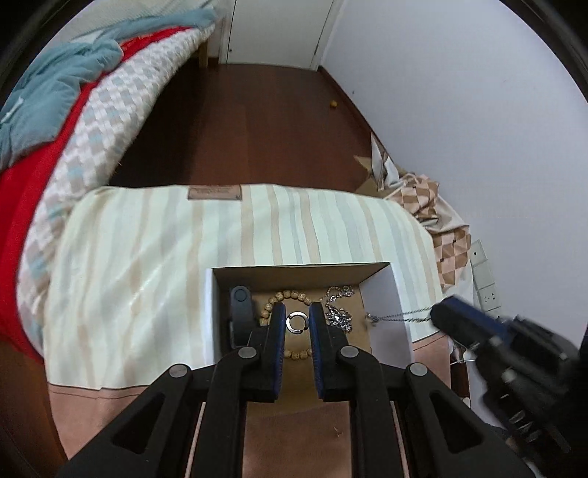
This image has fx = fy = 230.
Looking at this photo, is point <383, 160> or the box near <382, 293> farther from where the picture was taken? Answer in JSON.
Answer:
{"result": "point <383, 160>"}
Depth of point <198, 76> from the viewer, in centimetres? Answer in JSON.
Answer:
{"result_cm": 122.2}
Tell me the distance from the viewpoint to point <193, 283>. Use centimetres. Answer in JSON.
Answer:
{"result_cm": 22.2}
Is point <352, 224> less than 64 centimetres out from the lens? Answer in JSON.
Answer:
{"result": true}
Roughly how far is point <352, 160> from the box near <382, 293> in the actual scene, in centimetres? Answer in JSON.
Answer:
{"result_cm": 103.0}
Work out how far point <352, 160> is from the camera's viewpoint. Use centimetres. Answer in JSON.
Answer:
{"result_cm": 109.7}
